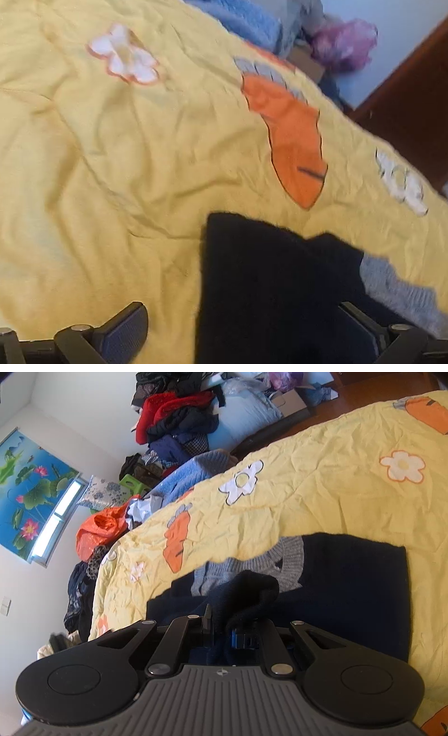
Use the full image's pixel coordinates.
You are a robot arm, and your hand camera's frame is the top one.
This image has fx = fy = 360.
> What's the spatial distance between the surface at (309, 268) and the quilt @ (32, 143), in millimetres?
Estimated: 172 mm.
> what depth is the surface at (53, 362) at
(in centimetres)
The depth is 8.2 cm.
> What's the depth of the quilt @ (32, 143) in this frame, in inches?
About 6.4 in from the camera.
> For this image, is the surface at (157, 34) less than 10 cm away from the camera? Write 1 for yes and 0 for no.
0
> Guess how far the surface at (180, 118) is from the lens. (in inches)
Approximately 9.4 in.
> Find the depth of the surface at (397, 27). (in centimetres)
The surface at (397, 27) sits about 177.1 cm away.
